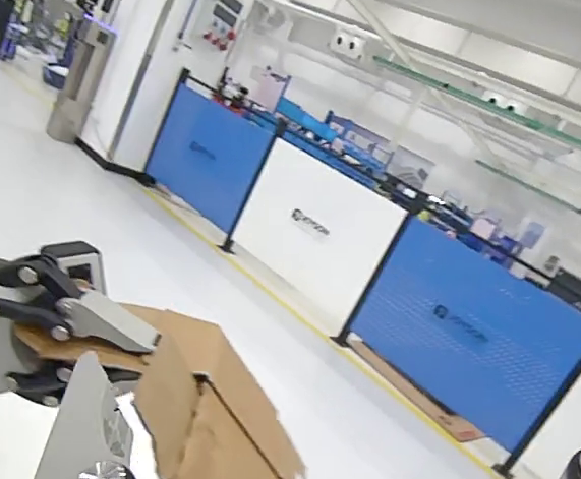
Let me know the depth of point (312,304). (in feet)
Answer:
approximately 11.6ft
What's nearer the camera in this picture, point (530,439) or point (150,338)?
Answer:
point (150,338)
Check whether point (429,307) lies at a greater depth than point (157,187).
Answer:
no
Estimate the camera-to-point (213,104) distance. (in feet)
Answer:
approximately 13.1ft
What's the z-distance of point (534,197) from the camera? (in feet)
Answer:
approximately 15.2ft
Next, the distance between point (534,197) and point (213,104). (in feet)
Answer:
approximately 10.0ft
